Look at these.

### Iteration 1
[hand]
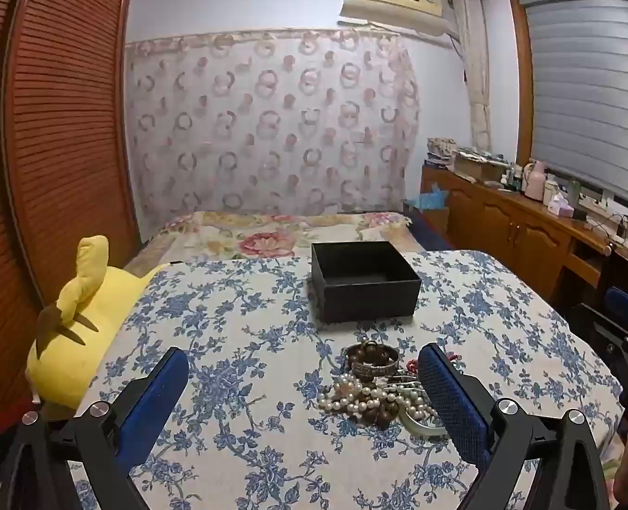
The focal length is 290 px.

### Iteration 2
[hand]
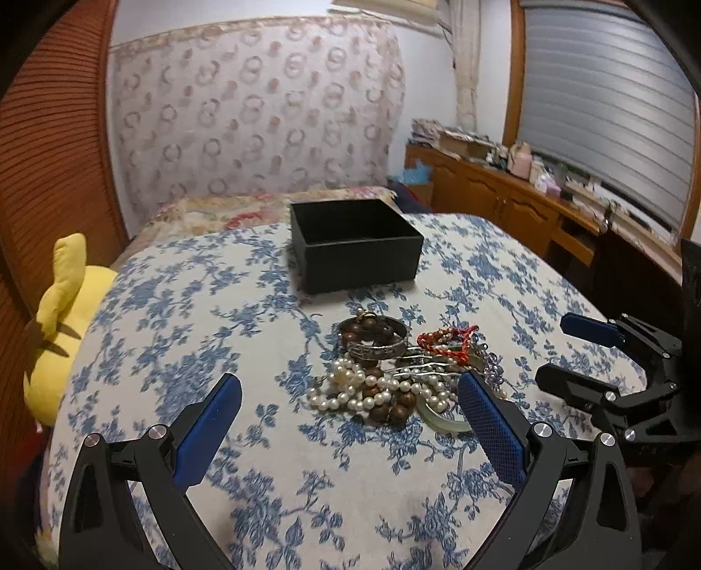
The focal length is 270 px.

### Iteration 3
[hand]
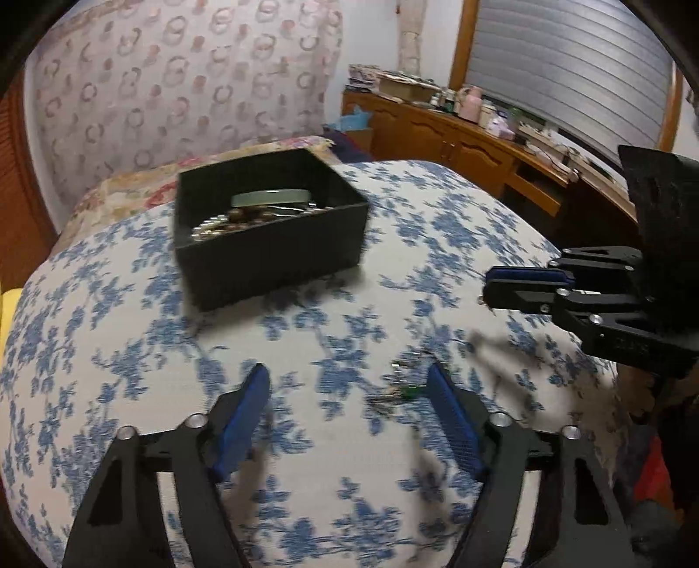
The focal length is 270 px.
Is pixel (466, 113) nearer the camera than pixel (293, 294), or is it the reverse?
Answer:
pixel (293, 294)
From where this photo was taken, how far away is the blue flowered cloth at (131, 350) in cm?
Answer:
approx. 13.6 cm
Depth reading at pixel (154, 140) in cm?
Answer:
approx. 123.9 cm
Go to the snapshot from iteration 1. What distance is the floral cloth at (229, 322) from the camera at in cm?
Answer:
approx. 35.3 cm
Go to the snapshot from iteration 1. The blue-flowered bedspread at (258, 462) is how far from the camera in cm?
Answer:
approx. 18.5 cm
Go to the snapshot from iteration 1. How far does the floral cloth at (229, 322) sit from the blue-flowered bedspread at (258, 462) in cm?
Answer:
approx. 19.7 cm
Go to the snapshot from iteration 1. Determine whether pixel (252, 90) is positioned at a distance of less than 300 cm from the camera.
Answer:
yes
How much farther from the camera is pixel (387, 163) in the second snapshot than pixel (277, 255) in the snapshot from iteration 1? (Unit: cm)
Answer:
93.8 cm
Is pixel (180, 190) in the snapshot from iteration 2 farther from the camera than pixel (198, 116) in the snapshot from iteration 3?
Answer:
yes
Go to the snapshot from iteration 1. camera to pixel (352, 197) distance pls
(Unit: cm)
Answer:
approx. 231.7 cm
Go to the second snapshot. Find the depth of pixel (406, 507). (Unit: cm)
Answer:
approx. 12.6 cm
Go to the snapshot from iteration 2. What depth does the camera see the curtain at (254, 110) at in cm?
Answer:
approx. 153.1 cm
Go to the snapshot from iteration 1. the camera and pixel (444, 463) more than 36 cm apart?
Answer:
no
